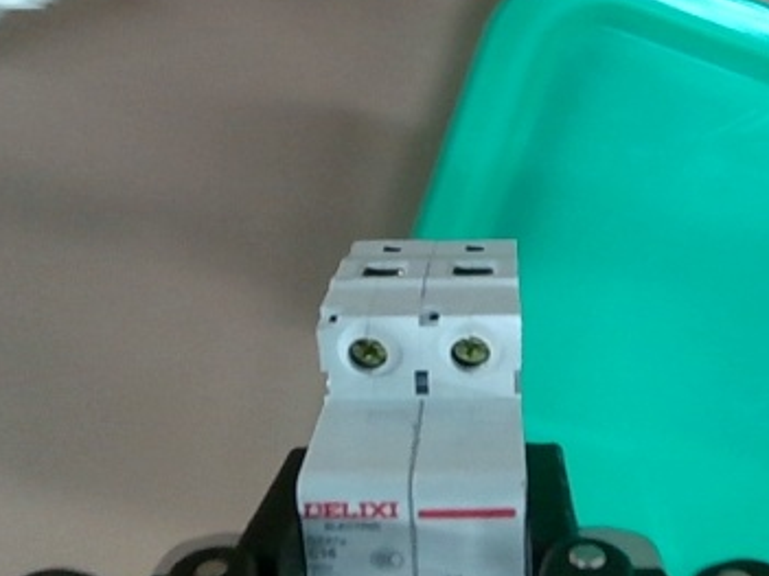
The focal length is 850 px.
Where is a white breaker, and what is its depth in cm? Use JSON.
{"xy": [412, 485], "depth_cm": 13.0}
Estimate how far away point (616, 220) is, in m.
0.292
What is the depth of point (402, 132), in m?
0.288
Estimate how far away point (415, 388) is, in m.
0.150
